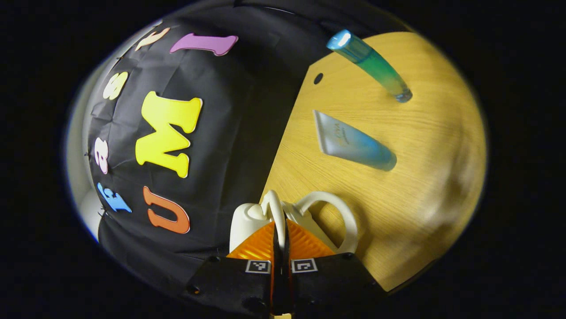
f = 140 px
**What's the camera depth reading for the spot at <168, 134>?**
36.6 centimeters.

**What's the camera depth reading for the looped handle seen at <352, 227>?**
12.3 centimeters.

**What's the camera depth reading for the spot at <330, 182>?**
23.4 centimeters.

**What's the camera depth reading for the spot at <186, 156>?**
40.9 centimeters.

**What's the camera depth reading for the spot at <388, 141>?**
15.0 centimeters.

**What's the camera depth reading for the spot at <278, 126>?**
49.0 centimeters.

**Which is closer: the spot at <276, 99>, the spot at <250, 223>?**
The spot at <250, 223>.

